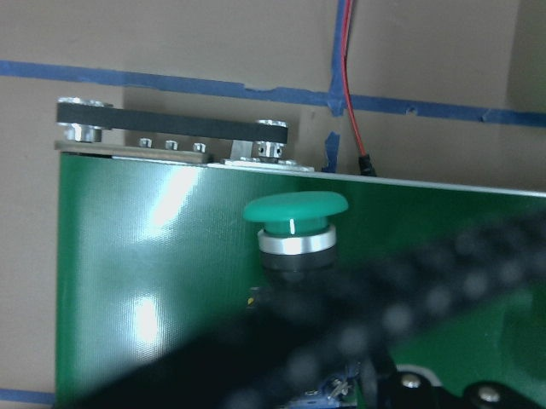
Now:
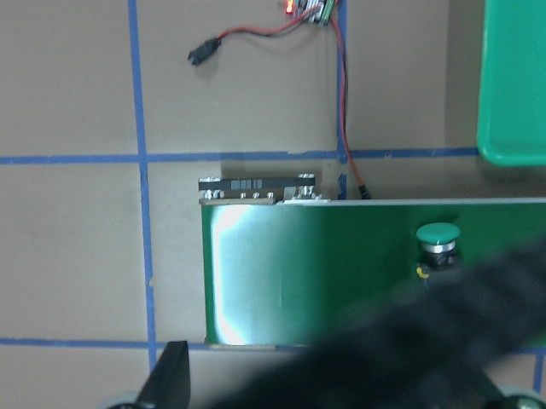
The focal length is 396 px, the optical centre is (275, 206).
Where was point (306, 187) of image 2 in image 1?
[270, 145]
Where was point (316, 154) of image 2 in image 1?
[292, 95]
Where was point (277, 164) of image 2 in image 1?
[224, 104]
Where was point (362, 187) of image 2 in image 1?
[363, 159]
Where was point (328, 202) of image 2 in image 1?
[308, 172]
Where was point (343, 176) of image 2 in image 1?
[334, 138]
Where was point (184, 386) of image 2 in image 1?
on the gripper
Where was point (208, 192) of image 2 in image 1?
[76, 127]
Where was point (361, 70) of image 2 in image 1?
out of view
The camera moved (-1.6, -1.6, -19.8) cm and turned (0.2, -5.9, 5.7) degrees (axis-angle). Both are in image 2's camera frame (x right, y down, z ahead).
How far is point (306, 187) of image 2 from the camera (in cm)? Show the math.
In image 1: (270, 145)
Lens distortion: small
With the camera's turn undone = (270, 145) rotated by (-0.2, 5.9, -5.7) degrees = (305, 145)
Disparity in y = 145 - 187 = -42 px
Pixels from centre = 145 - 206 = -61 px
Depth = (focal length × move down - pixels from centre × move ahead) / disparity = (396 × (-1.6) - (-61) × (-19.8)) / (-42) = (-633.6 - 1207.8) / (-42) = -1841.4 / (-42) = 43.8 cm
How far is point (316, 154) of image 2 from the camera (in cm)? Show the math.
In image 1: (292, 95)
Lens distortion: small
With the camera's turn undone = (292, 95) rotated by (-0.2, 5.9, -5.7) degrees = (322, 92)
Disparity in y = 92 - 154 = -62 px
Pixels from centre = 92 - 206 = -114 px
Depth = (focal length × move down - pixels from centre × move ahead) / disparity = (396 × (-1.6) - (-114) × (-19.8)) / (-62) = (-633.6 - 2257.2) / (-62) = -2890.8 / (-62) = 46.6 cm
